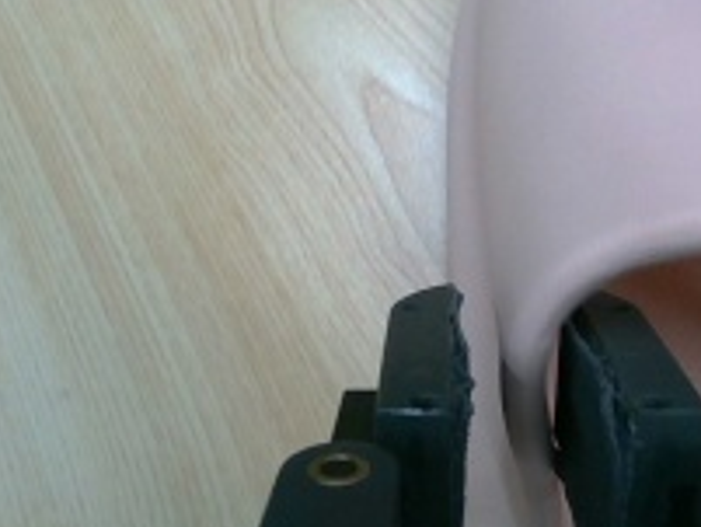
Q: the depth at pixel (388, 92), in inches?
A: 7 inches.
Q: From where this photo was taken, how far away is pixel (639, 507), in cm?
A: 7 centimeters.
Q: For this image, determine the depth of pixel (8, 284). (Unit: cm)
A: 18 centimeters.
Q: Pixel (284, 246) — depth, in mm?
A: 172 millimeters.
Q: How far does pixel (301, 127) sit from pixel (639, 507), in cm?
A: 13 centimeters.
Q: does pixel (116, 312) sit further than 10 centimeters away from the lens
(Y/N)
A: Y.
